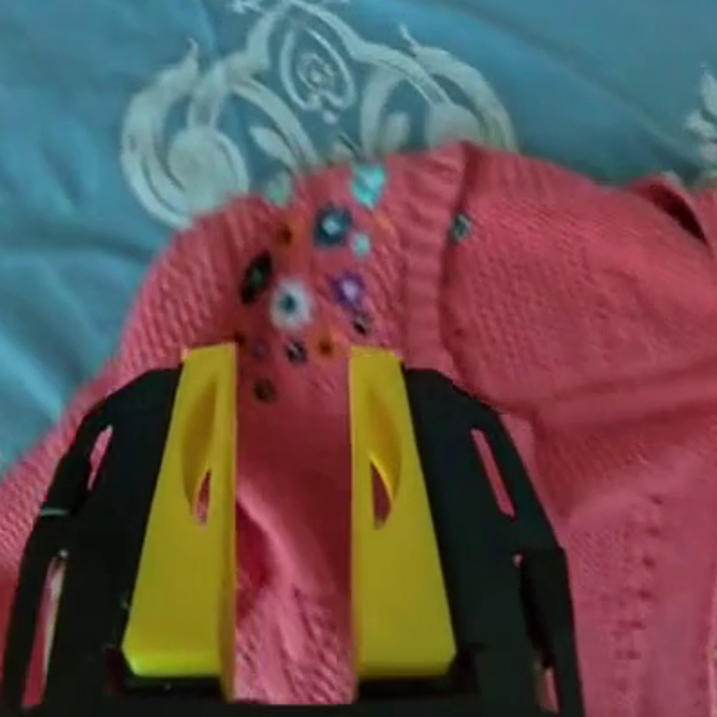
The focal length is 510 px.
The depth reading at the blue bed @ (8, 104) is 22.1 cm.
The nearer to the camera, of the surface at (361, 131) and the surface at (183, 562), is the surface at (183, 562).
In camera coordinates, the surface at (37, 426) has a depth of 23.3 cm.
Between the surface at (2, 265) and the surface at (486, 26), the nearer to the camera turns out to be the surface at (2, 265).
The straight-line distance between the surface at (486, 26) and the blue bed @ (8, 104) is 30.8 cm.
